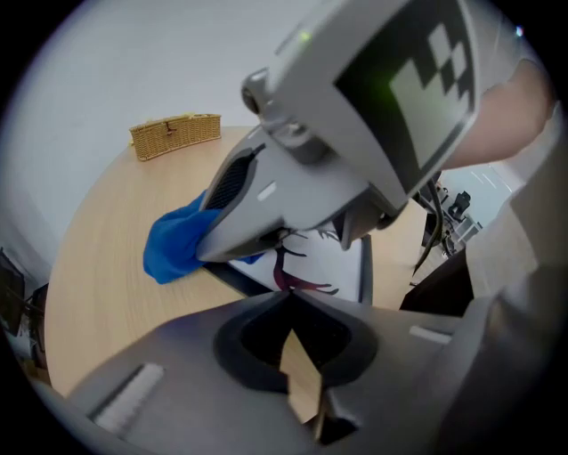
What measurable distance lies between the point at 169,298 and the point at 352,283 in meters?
0.206

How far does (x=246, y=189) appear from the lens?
3.37 inches

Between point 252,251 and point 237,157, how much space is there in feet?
0.272

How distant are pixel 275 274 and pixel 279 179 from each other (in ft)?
0.330

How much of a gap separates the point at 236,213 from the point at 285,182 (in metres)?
0.041

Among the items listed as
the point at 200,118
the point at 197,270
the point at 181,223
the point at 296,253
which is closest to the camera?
the point at 181,223

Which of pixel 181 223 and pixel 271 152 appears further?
pixel 181 223

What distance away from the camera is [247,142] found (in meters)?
0.105

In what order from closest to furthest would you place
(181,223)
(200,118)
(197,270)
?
(181,223) < (197,270) < (200,118)

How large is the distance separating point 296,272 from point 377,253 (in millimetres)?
153

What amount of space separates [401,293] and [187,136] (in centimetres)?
69.3

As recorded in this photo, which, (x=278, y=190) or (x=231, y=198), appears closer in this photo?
(x=278, y=190)

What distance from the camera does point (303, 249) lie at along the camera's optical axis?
0.556ft

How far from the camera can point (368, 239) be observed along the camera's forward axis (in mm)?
205

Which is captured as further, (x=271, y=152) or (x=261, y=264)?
(x=261, y=264)

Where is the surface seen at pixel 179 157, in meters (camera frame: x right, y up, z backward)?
(-0.308, 0.207, -0.310)

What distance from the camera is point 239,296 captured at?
0.120m

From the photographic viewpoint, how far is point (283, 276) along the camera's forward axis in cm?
13.8

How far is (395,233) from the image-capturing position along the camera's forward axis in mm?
255

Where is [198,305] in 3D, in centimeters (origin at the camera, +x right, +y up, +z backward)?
(-8.1, -7.5, -10.5)

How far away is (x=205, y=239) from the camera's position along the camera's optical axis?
4.22 inches

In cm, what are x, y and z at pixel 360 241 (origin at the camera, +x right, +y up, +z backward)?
(12.5, -2.4, -20.3)

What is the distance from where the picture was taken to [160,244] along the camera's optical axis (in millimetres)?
101
